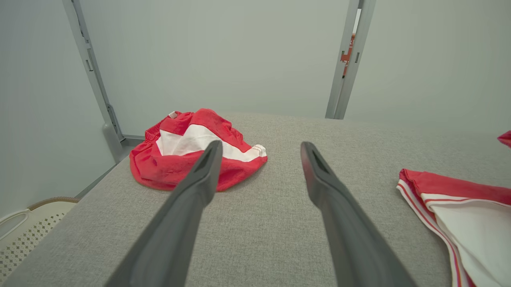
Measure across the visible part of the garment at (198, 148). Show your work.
Actual size ≈ 23.4 cm
Edge pixels: (134, 148), (265, 150)
Apparent size = √((265 − 134)² + (150 − 148)²) = 131 px
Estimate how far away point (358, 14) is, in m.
0.627
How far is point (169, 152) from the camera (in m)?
0.270
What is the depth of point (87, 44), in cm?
73.3
